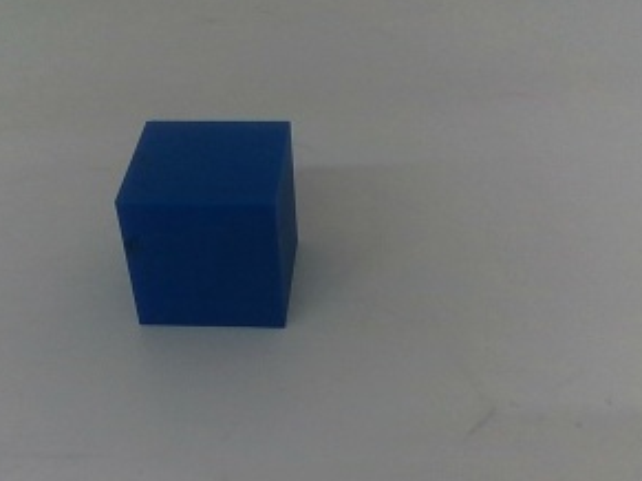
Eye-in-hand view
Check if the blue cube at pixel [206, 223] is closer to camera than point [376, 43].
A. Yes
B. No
A. Yes
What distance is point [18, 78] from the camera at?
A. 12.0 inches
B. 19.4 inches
B. 19.4 inches
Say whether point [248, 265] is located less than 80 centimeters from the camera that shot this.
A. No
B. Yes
B. Yes
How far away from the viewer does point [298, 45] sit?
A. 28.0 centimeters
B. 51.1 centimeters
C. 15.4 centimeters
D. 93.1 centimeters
B. 51.1 centimeters
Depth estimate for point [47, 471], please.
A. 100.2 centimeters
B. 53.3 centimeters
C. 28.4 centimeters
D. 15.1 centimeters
C. 28.4 centimeters
